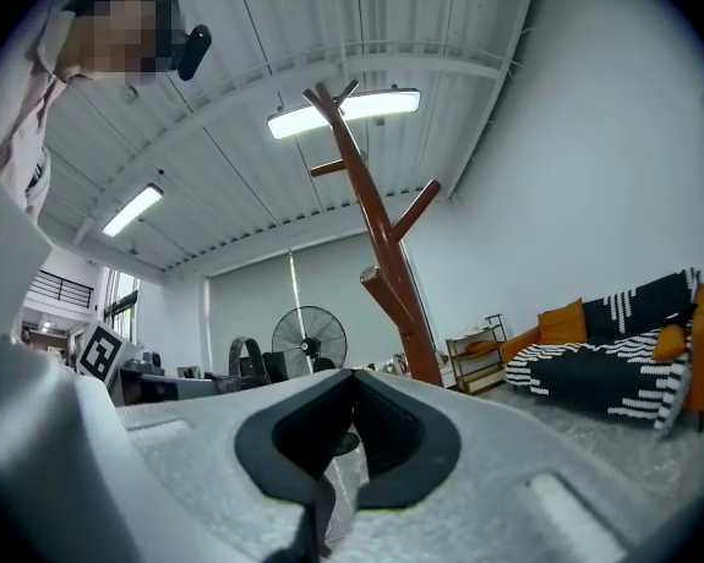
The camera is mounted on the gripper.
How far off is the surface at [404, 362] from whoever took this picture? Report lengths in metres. 2.13 m.
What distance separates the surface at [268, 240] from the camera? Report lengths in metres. 2.70 m.
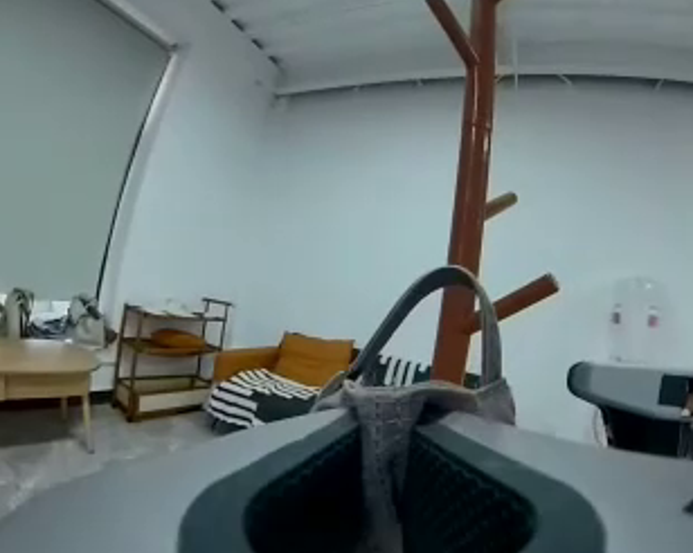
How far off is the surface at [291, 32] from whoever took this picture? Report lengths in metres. 2.20 m.
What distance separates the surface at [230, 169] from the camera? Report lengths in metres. 2.57 m.
